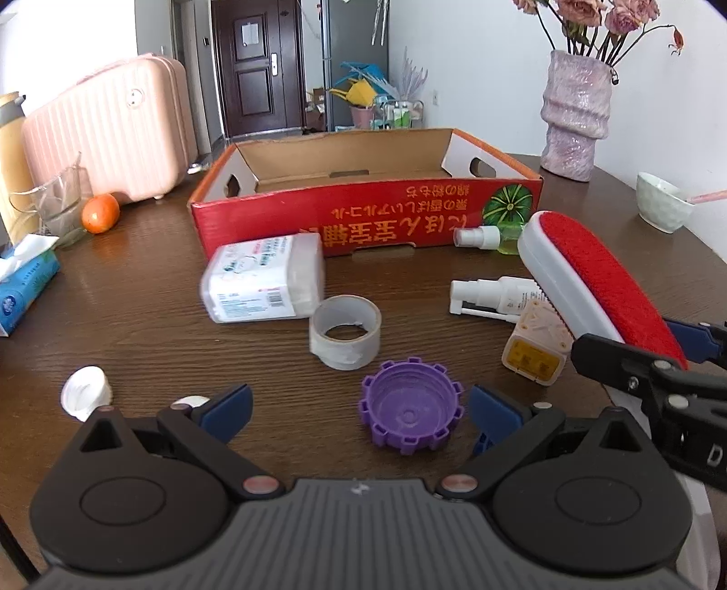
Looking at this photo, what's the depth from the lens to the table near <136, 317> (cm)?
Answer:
24.8 cm
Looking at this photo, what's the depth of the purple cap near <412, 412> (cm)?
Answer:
16.5 cm
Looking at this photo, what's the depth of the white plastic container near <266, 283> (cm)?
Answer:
21.4 cm
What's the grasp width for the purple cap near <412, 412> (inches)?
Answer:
2.1 in
